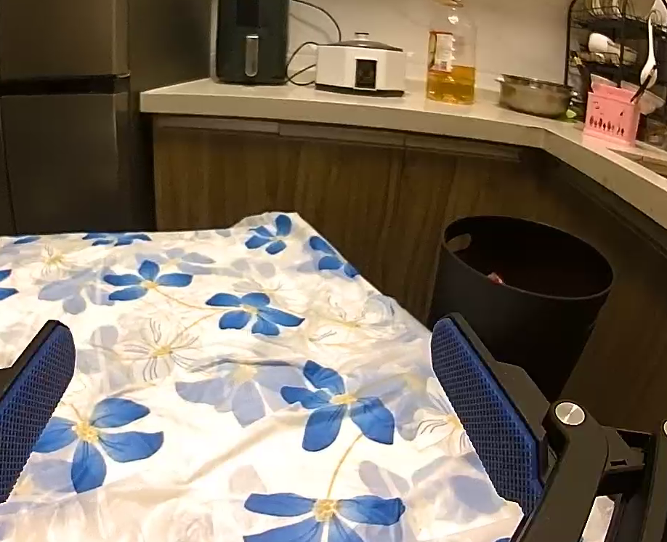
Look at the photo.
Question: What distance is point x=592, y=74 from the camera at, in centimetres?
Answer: 122.7 centimetres or so.

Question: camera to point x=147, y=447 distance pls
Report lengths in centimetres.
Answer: Roughly 28.4 centimetres from the viewpoint.

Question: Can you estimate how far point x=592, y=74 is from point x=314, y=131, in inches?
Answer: They're about 40.8 inches apart.

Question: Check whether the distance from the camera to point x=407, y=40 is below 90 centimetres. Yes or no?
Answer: No

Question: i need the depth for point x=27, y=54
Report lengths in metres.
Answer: I'd estimate 0.769 metres.

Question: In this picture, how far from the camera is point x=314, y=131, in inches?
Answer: 38.9 inches, roughly.

